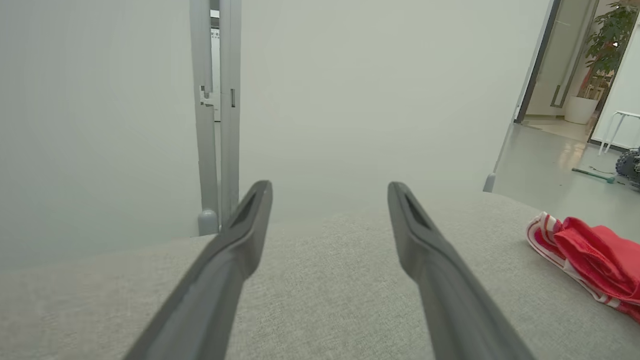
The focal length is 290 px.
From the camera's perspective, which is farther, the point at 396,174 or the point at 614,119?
the point at 614,119

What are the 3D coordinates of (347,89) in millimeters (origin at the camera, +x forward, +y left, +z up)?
(678, -65, 214)

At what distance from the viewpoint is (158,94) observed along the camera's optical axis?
1.694 feet

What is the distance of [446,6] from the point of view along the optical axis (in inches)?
28.17

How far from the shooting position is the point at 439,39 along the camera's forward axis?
74.6 cm

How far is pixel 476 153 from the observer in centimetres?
103.2

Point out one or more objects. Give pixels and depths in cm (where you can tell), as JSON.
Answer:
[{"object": "smooth grey floor", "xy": [558, 179], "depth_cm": 194.8}, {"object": "potted plant", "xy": [607, 43], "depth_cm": 309.5}, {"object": "glass door", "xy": [570, 49]}, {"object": "pale wall", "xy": [358, 90], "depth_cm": 69.4}]

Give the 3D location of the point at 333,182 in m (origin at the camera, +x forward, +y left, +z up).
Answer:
(0.773, -0.036, -0.005)

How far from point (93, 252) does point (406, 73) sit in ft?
2.672

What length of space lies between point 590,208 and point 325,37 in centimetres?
186.0

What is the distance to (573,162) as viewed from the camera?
7.589 feet

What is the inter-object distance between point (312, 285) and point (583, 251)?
310 millimetres

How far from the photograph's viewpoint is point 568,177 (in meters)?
2.007

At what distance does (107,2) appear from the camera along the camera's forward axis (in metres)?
0.432

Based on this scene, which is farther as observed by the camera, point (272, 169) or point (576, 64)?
point (576, 64)

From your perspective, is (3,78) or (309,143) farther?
(309,143)

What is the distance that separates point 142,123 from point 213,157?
5.67 inches

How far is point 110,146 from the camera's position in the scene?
514mm
